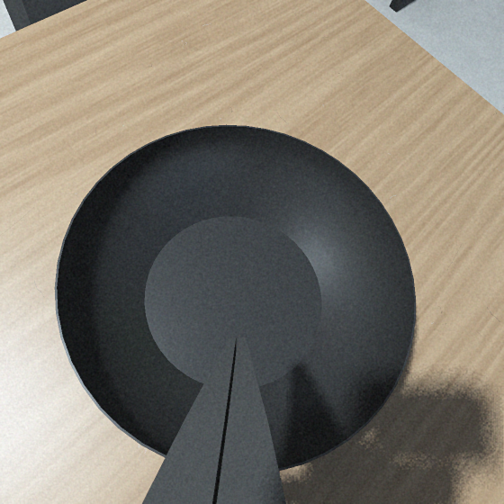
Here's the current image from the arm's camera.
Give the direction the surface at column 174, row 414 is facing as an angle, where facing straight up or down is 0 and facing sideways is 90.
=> roughly 45°
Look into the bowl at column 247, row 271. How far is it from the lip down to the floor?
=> roughly 4.8 cm
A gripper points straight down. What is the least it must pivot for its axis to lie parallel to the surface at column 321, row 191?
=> roughly 38°
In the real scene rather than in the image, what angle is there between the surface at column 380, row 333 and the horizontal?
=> roughly 54°
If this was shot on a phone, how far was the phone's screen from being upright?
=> roughly 66°
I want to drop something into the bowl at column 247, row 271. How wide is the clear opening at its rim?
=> roughly 19.1 cm
